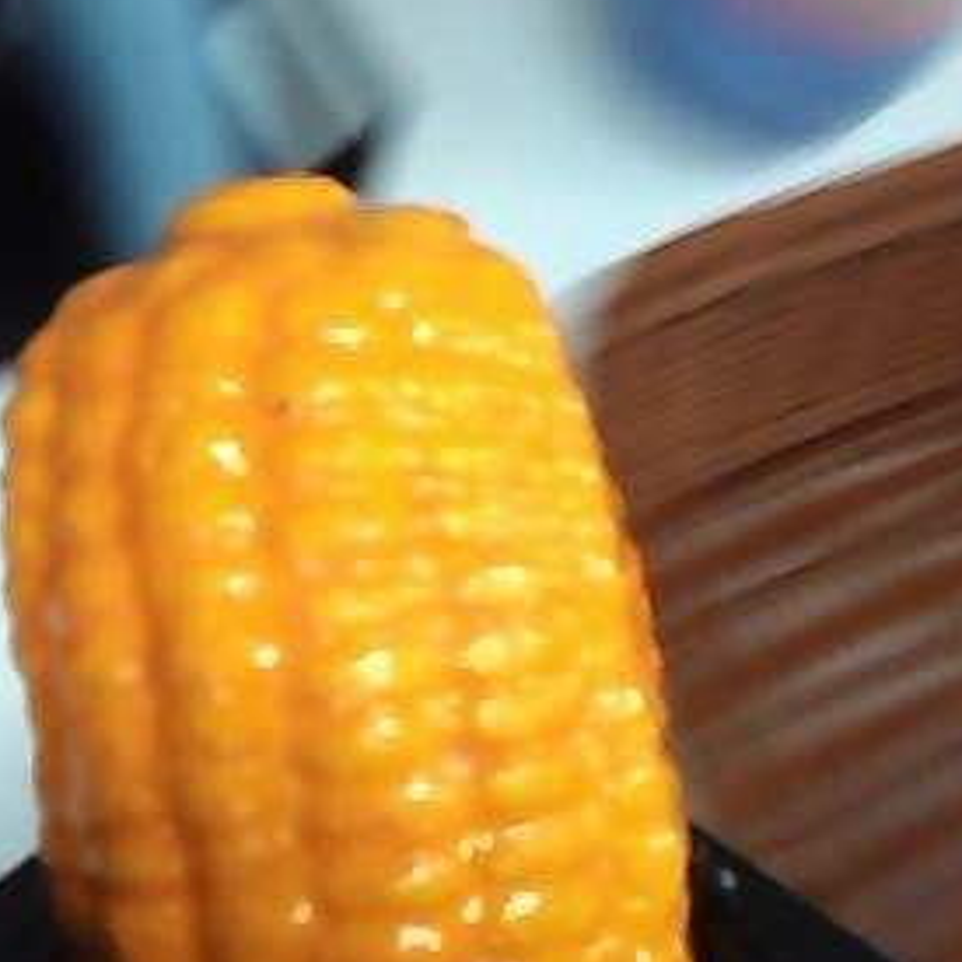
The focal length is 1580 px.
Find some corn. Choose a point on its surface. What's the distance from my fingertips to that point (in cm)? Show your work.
Where the fingertips would meet: pixel (382, 882), depth: about 13.3 cm
Corn: pixel (362, 795), depth: about 9.7 cm
Ahead = object depth - fingertip depth = 9.7 - 13.3 = -3.6 cm
Right of the fingertips: about -0.1 cm
Down from the fingertips: about -1.3 cm
Distance = sqrt(ahead^2 + right^2 + down^2) = sqrt((-3.6)^2 + (-0.1)^2 + (-1.3)^2) = 3.8 cm
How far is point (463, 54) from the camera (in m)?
0.62
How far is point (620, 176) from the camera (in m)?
0.61
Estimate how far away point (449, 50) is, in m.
0.62
